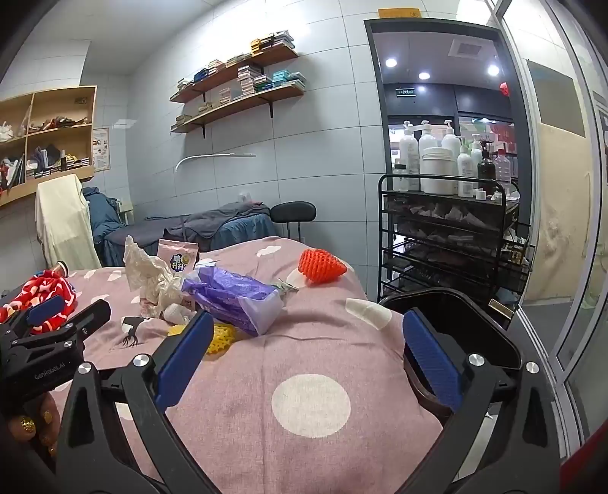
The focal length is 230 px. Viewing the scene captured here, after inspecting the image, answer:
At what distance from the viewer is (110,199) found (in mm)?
2041

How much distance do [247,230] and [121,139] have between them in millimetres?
2731

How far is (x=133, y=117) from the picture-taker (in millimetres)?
2043

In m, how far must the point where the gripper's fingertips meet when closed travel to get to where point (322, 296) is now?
0.245

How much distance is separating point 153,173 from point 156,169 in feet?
0.277

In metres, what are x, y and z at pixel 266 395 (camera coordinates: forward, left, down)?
(0.176, 0.038, 0.134)

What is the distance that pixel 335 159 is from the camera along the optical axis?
1386 mm

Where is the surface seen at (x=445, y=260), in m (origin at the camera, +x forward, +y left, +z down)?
(0.695, -0.461, 0.050)

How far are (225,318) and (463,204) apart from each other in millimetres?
673

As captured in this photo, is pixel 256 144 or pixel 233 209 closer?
pixel 233 209

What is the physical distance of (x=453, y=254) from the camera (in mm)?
666

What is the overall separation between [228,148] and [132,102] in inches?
81.20

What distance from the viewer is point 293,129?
1.421 metres

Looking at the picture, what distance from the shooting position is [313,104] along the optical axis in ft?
4.317

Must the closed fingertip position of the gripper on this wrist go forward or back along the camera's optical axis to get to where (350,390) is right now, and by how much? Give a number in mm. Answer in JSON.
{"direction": "forward", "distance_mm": 55}

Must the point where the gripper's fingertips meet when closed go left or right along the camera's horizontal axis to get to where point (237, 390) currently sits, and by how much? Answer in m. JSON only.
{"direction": "left", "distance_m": 0.067}

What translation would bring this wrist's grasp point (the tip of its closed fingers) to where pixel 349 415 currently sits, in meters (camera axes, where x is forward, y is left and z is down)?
(0.029, -0.033, 0.108)

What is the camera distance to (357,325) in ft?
0.901

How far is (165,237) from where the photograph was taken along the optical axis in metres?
1.100

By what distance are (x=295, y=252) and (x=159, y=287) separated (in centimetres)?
31.7

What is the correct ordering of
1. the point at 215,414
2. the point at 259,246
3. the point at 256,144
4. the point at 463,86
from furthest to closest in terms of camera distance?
1. the point at 463,86
2. the point at 256,144
3. the point at 259,246
4. the point at 215,414

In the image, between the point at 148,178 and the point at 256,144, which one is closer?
the point at 256,144

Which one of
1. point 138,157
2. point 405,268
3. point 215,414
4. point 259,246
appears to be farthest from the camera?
point 138,157

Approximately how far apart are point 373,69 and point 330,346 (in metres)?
1.512

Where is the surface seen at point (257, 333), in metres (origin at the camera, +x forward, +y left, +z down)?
(0.289, 0.067, 0.116)

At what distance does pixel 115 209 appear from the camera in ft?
6.914

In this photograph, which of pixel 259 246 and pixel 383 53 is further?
pixel 383 53
